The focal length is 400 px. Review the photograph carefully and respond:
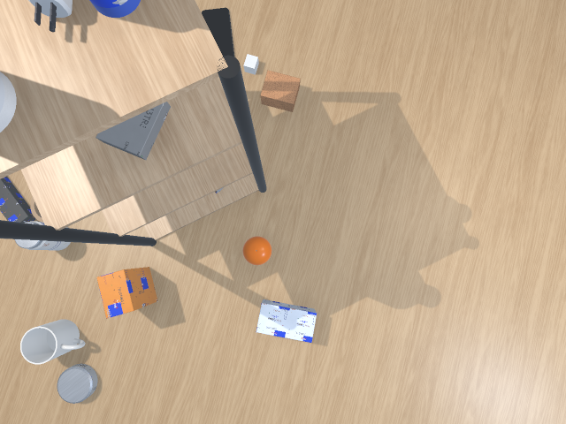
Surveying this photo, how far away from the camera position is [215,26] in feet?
3.529

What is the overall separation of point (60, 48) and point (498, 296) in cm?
105.6

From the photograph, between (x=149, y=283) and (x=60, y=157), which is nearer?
(x=60, y=157)

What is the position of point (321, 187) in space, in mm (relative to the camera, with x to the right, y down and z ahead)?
(100, -63, 1041)

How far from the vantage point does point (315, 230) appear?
1029 millimetres

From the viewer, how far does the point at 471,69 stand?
1076 mm

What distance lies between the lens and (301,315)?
0.934 m

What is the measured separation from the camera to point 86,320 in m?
1.004

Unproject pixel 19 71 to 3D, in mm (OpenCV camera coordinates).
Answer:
(-235, -126, 358)

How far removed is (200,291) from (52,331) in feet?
1.104

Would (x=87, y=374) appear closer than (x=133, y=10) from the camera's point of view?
No

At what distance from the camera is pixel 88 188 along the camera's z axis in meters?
0.574

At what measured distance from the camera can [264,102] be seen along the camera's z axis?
1040 mm

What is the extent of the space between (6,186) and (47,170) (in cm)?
54.8

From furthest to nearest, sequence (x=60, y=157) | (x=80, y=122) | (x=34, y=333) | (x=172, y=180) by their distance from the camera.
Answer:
1. (x=34, y=333)
2. (x=172, y=180)
3. (x=60, y=157)
4. (x=80, y=122)

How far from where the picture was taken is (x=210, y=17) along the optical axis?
1078 millimetres

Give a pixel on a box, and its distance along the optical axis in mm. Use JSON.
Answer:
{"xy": [279, 91], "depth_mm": 1004}

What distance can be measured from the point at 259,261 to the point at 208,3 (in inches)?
28.13
